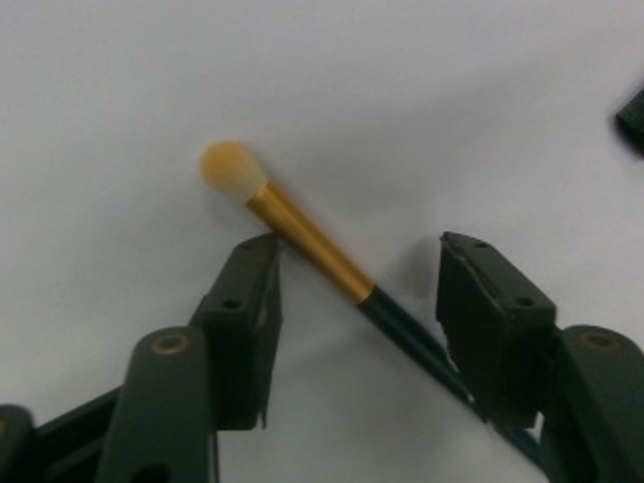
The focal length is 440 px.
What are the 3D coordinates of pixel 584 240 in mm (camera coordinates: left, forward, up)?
(-70, 116, 0)

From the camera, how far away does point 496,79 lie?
0.10 m

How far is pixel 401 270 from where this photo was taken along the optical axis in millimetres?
111

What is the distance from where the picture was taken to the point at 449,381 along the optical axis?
117 millimetres

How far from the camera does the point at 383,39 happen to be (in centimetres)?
9.7

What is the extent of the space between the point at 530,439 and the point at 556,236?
0.177ft

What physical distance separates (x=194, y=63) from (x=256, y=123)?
0.02 meters

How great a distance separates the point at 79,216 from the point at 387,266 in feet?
0.24

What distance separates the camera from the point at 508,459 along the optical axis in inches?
5.11

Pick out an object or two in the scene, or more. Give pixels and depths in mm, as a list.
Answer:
- makeup brush (314, 242): 102 mm

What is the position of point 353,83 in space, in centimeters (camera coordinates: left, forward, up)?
(-0.7, 9.9, 3.6)

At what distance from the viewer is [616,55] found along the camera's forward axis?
106mm

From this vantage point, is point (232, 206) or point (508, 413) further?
point (232, 206)

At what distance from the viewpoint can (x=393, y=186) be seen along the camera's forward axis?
105 millimetres

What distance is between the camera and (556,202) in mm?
113

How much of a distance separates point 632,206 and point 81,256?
13.9 cm

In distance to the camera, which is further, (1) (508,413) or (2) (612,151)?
(2) (612,151)

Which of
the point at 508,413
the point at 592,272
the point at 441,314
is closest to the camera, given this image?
the point at 508,413
